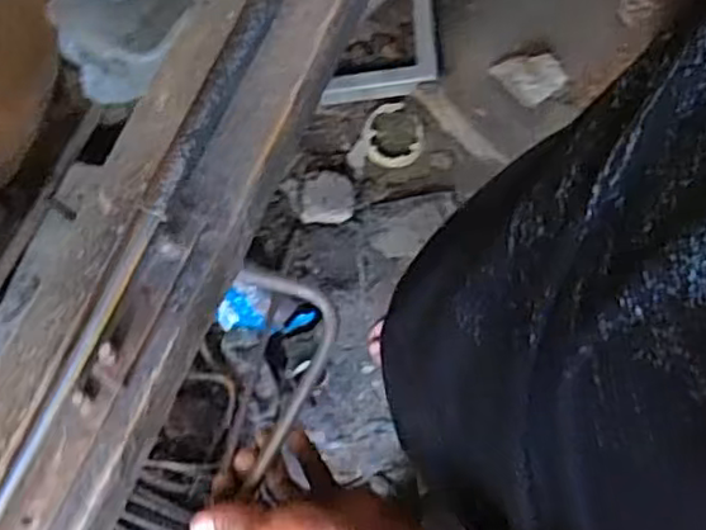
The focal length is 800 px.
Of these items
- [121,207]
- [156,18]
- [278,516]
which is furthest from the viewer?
[156,18]

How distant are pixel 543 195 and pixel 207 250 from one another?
271 millimetres

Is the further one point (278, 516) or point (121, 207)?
point (121, 207)

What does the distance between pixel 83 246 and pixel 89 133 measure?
3.095ft

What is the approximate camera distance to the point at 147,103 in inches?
22.19

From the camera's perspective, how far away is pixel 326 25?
594 mm

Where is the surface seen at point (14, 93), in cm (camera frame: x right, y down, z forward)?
(-58.2, -29.5, 134.1)

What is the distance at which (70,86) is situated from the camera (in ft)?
4.82

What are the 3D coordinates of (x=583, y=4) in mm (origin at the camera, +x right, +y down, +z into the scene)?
(429, -486, 1511)

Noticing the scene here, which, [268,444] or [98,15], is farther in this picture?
[98,15]

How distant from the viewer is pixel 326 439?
1.33 m

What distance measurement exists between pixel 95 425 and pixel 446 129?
41.38 inches

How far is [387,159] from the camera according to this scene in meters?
1.43

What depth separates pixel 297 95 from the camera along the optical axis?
1.937 feet

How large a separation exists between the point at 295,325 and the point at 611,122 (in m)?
1.09

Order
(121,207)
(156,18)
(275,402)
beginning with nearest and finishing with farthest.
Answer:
1. (121,207)
2. (275,402)
3. (156,18)

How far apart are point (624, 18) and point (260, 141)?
3.715 feet

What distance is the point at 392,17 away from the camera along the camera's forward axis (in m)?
1.48

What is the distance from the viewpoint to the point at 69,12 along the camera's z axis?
4.500 feet

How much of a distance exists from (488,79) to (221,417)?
775mm

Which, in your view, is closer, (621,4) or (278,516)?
(278,516)

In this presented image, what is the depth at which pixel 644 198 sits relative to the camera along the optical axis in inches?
11.20

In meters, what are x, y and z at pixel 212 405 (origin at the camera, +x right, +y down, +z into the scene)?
(-0.246, 0.245, 1.384)
